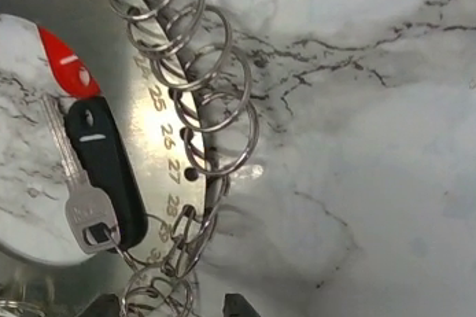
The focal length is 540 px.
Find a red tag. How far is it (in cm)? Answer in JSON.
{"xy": [67, 65], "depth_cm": 16.1}
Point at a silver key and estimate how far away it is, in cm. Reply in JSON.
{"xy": [78, 184], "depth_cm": 17.8}
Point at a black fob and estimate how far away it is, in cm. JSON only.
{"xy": [109, 170], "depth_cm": 16.4}
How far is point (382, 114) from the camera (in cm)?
12.8
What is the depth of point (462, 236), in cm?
12.9
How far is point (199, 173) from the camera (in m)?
0.152
